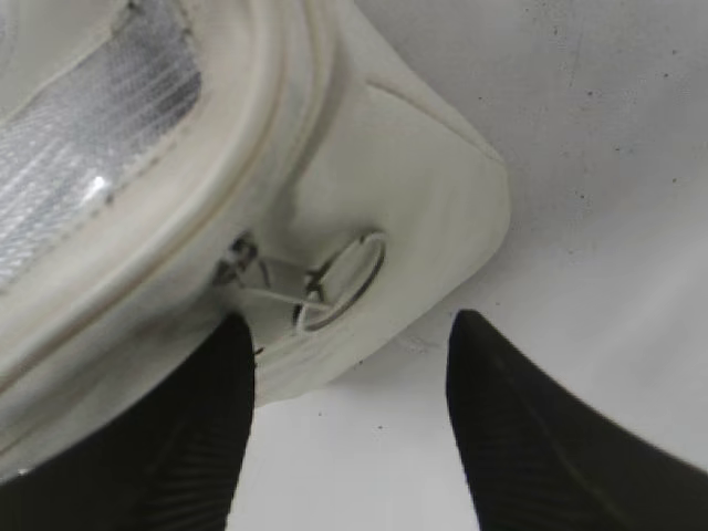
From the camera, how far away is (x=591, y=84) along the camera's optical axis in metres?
0.19

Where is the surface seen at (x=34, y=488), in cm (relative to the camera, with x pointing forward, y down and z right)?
(6.2, 2.8, -3.7)

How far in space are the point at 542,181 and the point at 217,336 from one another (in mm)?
133

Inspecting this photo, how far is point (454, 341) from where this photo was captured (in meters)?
0.11

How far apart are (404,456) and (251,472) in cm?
6.7

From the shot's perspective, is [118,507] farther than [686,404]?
No

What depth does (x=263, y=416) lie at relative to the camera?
0.22m

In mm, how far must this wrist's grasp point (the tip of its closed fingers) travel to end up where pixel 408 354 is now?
85

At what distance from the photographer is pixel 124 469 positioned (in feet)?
0.22

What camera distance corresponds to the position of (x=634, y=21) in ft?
0.61

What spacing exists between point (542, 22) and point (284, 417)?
181 mm

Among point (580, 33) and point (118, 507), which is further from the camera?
point (580, 33)

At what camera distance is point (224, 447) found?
9.8 cm

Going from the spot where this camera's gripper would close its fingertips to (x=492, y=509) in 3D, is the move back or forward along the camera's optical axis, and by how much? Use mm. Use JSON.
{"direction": "back", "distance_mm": 29}

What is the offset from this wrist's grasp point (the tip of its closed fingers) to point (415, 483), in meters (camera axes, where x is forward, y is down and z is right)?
(0.072, 0.059, 0.022)

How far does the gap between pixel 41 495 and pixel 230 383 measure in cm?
4.2

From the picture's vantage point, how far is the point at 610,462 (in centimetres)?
6.7

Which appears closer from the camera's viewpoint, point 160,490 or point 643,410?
point 160,490

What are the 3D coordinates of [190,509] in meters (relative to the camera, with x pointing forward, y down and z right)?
(0.079, 0.038, -0.024)

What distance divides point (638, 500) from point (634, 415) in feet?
0.41

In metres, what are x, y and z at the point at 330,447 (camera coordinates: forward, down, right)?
(0.209, 0.078, -0.010)

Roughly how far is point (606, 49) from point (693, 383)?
11.3 cm

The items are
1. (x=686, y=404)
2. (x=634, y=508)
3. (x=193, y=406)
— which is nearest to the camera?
(x=634, y=508)

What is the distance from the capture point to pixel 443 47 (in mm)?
217

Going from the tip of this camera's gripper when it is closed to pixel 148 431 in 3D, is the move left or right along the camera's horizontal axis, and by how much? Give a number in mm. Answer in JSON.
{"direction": "left", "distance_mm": 28}

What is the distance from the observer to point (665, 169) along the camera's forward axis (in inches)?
6.92

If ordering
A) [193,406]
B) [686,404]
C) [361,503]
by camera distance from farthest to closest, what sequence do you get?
[361,503] > [686,404] > [193,406]
